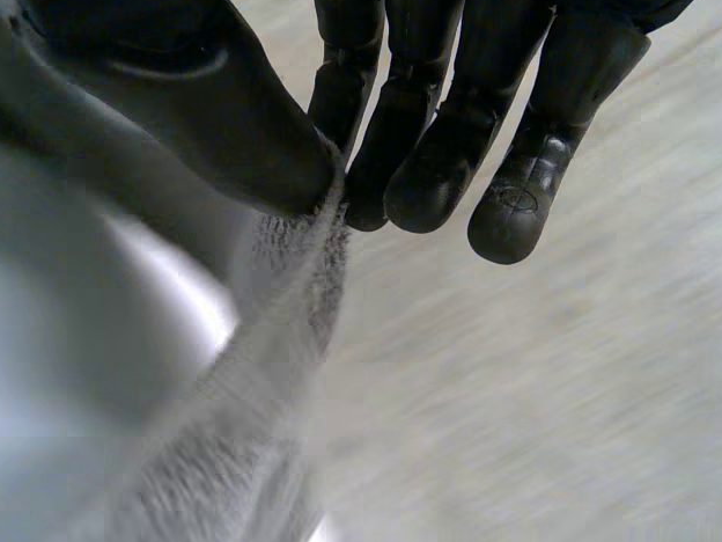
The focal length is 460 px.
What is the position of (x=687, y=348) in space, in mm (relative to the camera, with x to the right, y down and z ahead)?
(356, 84, 494)

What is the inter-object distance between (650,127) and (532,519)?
48.3 cm

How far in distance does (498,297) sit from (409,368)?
142 millimetres

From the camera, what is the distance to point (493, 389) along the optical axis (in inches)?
21.35

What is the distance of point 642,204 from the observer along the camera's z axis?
539 mm

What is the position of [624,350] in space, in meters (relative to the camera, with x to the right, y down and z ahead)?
(0.296, 0.089, 0.512)

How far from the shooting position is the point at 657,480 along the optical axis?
47.8 centimetres

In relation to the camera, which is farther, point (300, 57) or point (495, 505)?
point (300, 57)

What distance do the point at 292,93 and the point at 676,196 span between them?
55.1cm

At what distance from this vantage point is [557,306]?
54.2 centimetres

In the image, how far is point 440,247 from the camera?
0.598 metres

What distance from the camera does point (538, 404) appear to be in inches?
20.67

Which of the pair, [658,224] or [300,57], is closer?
[658,224]

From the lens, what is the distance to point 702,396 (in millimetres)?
482

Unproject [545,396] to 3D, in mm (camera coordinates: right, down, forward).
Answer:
(212, 144, 525)

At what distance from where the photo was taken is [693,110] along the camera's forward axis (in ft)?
1.788

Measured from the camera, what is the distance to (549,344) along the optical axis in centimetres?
53.5

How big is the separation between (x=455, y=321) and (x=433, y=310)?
0.100 feet

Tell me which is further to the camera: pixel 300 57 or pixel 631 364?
pixel 300 57

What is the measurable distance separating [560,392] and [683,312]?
16.0 centimetres

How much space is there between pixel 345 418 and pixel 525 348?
0.240 m
